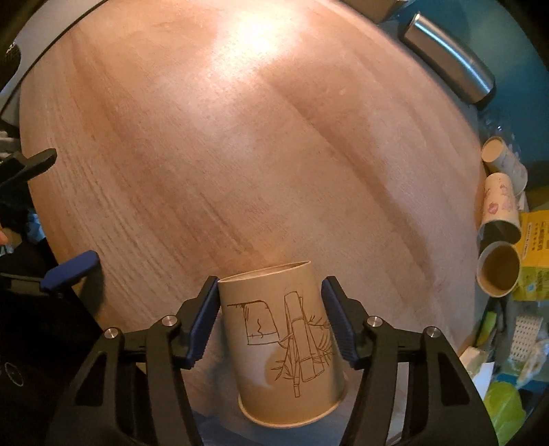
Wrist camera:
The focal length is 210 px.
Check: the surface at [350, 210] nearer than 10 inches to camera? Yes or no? yes
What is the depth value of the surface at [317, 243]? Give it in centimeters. 14.9
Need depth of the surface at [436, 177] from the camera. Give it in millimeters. 170
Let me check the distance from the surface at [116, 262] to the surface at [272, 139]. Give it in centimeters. 15.1
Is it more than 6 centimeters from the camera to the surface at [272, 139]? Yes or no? yes
